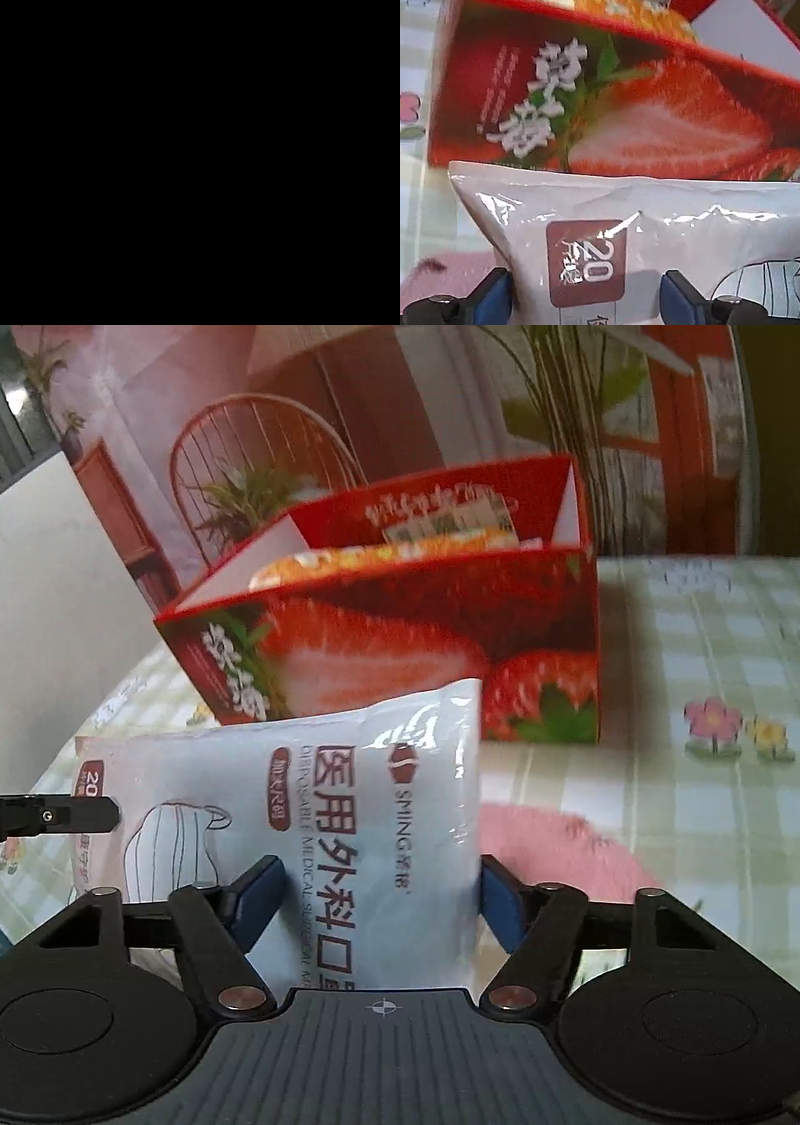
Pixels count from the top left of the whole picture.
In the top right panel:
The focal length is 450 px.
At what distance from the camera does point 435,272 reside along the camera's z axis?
211 millimetres

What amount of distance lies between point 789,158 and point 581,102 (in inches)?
7.51

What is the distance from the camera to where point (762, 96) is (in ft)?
0.95

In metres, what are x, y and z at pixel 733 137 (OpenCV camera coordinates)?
(0.095, -0.018, 0.316)

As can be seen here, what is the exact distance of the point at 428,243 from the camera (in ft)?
0.79

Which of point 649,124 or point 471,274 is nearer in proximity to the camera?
point 471,274

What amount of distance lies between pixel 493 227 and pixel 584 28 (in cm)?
13.2

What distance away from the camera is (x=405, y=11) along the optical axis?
38.7 cm

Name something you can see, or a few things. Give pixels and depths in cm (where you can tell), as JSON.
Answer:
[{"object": "mask pack", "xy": [690, 247]}, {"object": "strawberry box", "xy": [624, 101], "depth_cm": 27.1}]

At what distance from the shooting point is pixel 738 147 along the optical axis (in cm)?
32.7

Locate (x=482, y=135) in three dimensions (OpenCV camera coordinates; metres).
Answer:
(-0.071, -0.017, 0.267)

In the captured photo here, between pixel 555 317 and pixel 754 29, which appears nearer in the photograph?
pixel 555 317

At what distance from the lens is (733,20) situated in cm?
44.5

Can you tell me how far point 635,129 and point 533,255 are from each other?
170mm

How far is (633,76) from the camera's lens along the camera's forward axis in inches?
10.13

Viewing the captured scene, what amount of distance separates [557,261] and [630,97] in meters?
0.15

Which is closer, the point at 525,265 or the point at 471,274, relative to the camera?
the point at 525,265

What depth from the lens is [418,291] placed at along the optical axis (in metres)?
0.20
